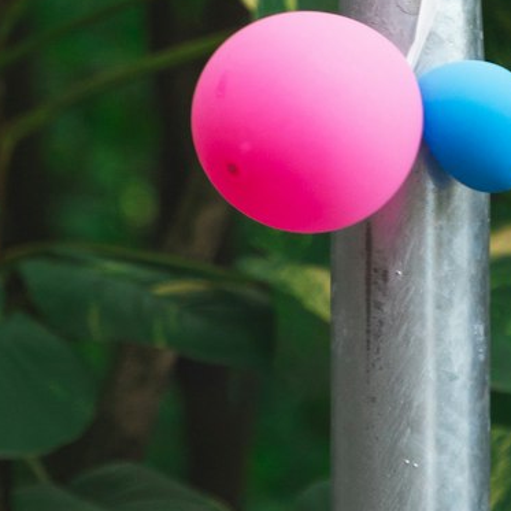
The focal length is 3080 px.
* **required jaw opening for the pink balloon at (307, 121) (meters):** 0.10
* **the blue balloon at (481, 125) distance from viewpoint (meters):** 1.33
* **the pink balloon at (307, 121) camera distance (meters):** 1.27
